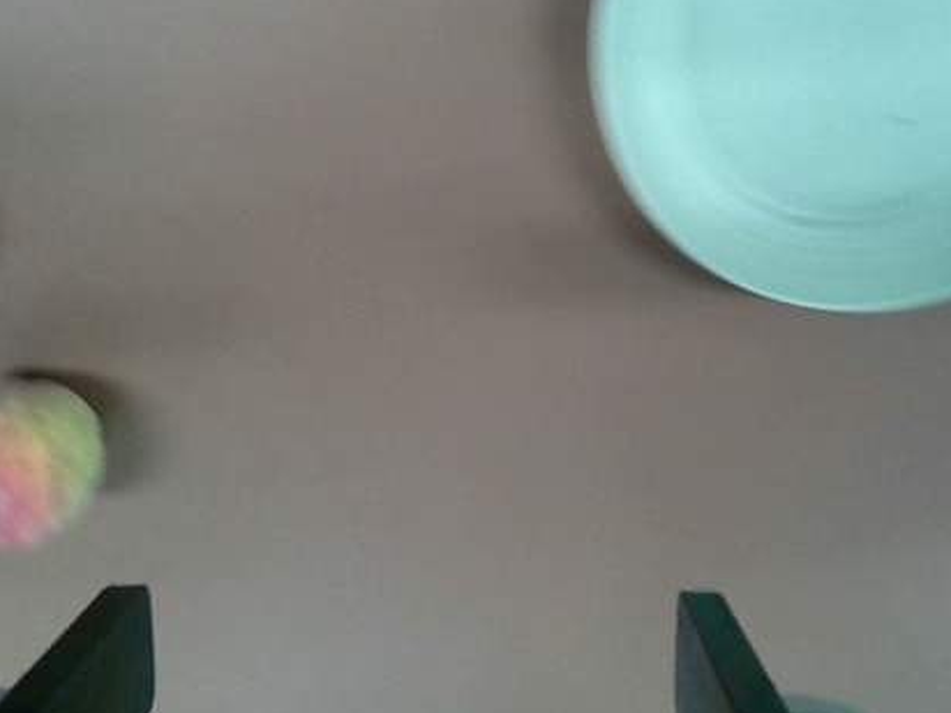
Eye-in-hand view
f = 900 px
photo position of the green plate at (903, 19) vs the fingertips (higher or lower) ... higher
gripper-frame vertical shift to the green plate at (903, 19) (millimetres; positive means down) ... -142
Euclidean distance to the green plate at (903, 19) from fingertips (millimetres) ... 301
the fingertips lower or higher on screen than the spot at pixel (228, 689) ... higher
